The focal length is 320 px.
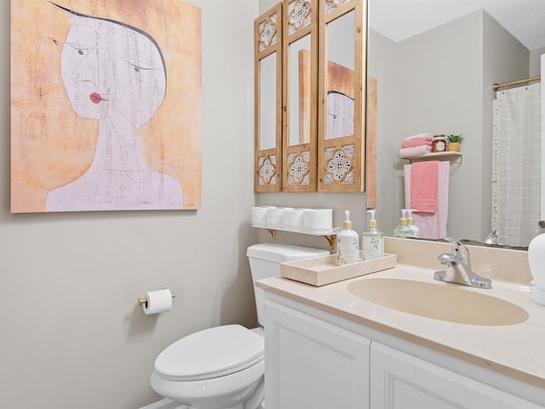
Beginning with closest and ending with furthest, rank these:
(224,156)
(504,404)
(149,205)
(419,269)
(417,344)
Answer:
(504,404) → (417,344) → (419,269) → (149,205) → (224,156)

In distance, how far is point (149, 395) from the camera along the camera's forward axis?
1.58 metres

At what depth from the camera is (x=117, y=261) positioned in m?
1.48

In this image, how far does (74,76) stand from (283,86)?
1010 millimetres

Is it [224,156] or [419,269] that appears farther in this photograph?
[224,156]

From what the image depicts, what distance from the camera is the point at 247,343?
1.40 m

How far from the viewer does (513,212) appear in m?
1.05

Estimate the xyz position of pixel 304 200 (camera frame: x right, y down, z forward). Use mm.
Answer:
(168, -21, 1691)

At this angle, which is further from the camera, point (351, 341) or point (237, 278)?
point (237, 278)

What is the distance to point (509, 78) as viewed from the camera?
1057mm

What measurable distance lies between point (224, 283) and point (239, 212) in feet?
1.39

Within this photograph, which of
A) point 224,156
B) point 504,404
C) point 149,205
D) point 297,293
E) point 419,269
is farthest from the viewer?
point 224,156

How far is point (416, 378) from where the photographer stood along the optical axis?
666 mm

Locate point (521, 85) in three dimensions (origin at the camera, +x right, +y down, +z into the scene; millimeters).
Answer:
(801, -382, 1031)

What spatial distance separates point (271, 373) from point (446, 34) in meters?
1.37

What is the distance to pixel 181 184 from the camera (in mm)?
1635

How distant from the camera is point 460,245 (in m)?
1.06

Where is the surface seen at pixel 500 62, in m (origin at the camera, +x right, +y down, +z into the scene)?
(0.78, -0.48, 1.09)

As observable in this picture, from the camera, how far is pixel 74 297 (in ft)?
4.51

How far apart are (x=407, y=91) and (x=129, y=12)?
131 centimetres

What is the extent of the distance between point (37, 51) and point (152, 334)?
1.35 m

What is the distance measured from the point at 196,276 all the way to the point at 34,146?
0.95 m

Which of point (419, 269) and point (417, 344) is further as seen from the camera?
point (419, 269)
